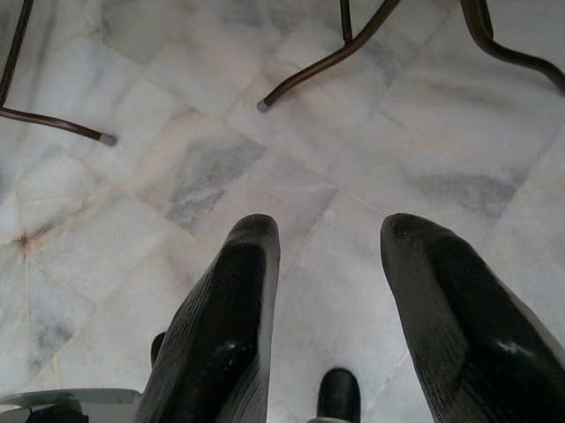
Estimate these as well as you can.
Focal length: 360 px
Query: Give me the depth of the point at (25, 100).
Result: It's 96.9cm away.
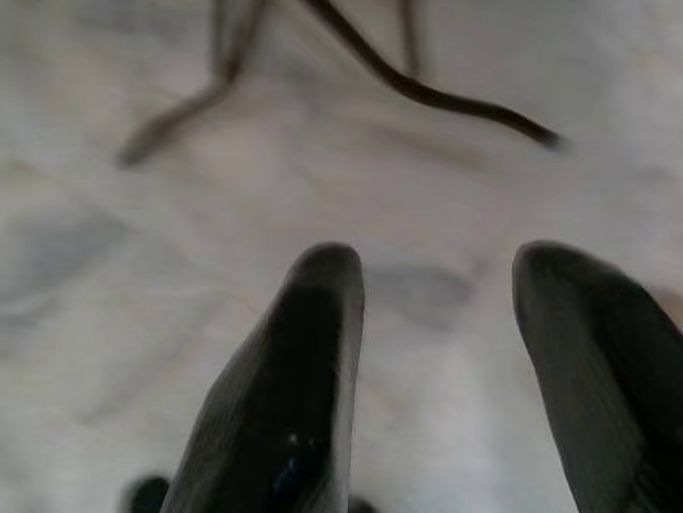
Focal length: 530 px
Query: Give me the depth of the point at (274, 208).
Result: It's 79.4cm away.
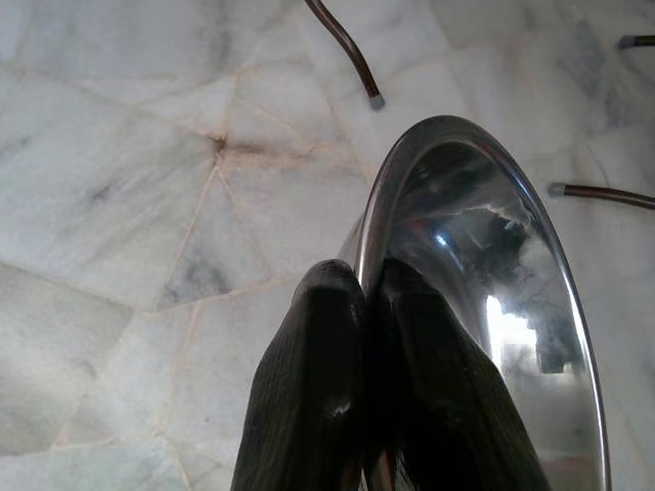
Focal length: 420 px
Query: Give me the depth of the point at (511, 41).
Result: It's 89.6cm away.
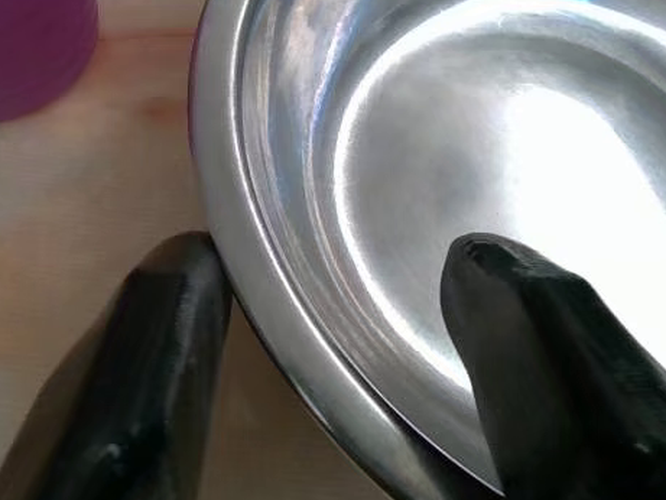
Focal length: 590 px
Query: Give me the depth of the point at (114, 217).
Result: It's 13.6cm away.
